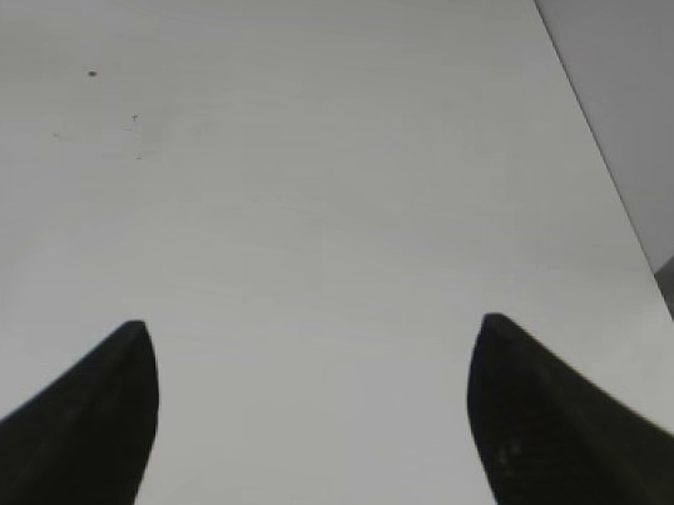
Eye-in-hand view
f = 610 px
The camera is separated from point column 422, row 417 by 34.2 cm.
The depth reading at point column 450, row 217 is 43.0 cm.
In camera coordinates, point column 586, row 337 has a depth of 39.0 cm.
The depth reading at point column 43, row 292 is 35.0 cm.
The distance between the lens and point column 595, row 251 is 43.3 cm.
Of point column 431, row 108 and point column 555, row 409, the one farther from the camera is point column 431, row 108.
